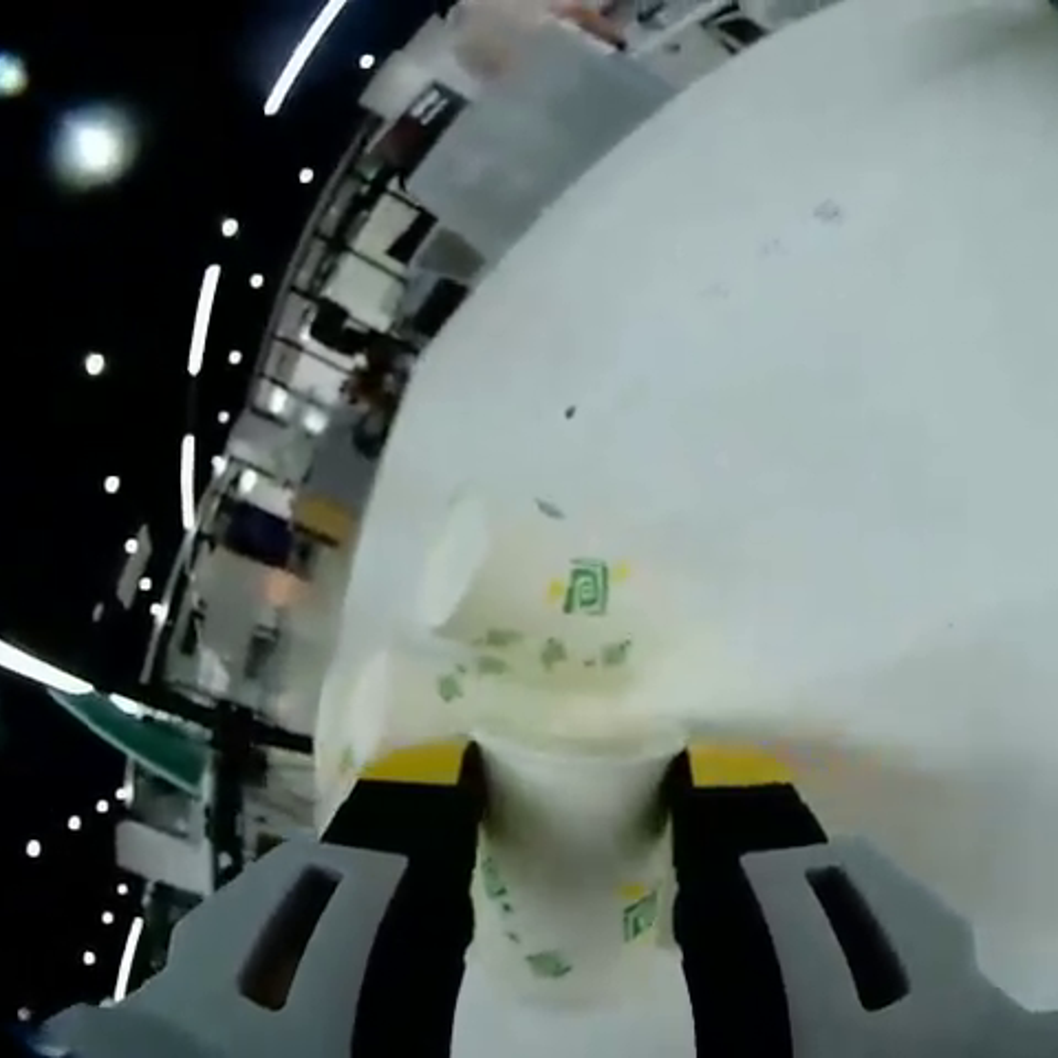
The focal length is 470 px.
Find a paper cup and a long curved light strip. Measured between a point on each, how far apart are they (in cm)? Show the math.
Paper cup: pixel (525, 585), depth: about 14.1 cm
Long curved light strip: pixel (210, 274), depth: about 257.6 cm
Gap in the image plane: about 376.3 cm
Depth gap = 257.6 - 14.1 = 243.5 cm
Distance = sqrt(gap in the image plane^2 + depth gap^2) = sqrt(376.3^2 + 243.5^2) = 448.2 cm
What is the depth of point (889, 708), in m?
0.101
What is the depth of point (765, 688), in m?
0.136
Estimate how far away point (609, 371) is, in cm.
28.8
